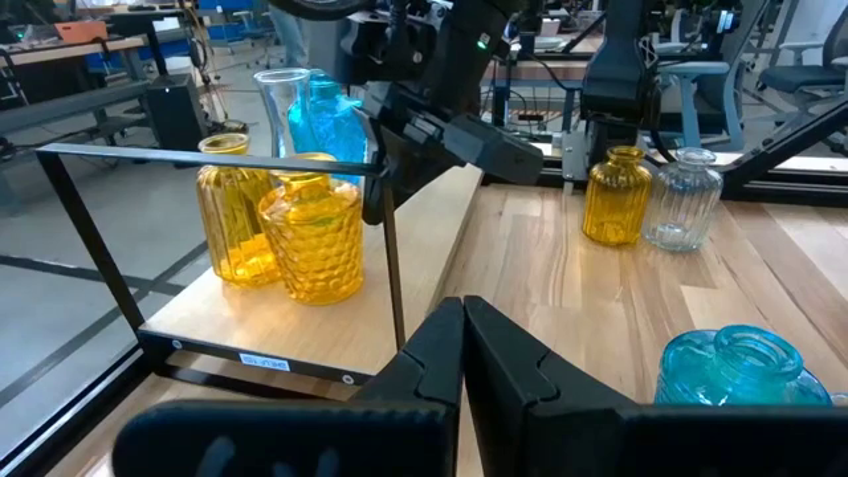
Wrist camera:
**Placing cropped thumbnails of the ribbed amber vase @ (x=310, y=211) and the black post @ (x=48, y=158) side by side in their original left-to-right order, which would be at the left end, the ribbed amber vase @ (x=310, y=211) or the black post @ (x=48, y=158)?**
The black post

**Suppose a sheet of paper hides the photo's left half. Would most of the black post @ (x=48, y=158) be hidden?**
Yes

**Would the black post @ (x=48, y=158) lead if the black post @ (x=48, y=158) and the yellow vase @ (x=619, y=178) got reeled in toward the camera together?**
Yes

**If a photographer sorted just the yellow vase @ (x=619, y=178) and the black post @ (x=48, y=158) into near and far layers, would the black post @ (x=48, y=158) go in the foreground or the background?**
The foreground

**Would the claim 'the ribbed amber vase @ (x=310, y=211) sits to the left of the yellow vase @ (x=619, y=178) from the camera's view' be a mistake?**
No

